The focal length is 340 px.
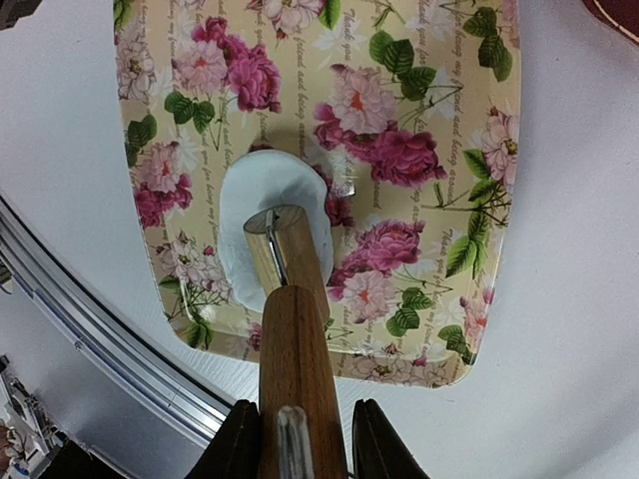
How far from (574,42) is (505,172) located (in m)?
0.076

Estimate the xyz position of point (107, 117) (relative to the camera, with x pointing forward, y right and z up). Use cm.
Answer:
(19.4, -13.8, 8.3)

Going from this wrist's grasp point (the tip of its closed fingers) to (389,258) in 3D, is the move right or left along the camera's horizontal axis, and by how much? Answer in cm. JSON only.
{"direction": "right", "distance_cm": 3.9}

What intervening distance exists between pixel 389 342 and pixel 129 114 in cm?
21.2

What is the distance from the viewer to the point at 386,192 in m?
0.164

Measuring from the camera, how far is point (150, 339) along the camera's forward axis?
279 millimetres

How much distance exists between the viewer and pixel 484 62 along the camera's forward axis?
125 millimetres

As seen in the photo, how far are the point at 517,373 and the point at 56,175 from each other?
385 millimetres

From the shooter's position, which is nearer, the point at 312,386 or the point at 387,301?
the point at 312,386

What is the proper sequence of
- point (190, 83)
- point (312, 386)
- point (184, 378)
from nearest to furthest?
point (312, 386) < point (190, 83) < point (184, 378)

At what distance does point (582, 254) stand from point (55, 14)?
1.275 feet

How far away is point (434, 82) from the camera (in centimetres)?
13.6

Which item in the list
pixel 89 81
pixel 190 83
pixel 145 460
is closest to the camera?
pixel 190 83

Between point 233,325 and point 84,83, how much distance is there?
0.205m

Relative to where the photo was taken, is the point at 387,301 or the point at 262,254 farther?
the point at 387,301

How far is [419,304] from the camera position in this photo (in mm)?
185

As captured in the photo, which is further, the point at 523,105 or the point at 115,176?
the point at 115,176

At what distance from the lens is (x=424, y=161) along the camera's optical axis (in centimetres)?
15.2

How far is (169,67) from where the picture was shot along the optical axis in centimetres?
16.2

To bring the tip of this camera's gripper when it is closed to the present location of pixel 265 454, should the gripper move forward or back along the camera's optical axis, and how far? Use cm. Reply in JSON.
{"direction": "back", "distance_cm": 2.2}

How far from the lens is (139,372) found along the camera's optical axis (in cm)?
29.2

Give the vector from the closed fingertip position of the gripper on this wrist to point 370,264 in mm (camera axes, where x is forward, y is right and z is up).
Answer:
(89, 29, 38)

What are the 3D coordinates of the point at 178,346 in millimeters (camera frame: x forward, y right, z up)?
(269, -114, -91)

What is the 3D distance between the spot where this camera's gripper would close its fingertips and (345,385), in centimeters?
15.1

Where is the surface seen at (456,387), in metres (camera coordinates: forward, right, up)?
(0.207, 0.099, -0.101)

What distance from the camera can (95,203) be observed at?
230 millimetres

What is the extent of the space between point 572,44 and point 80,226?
1.168 feet
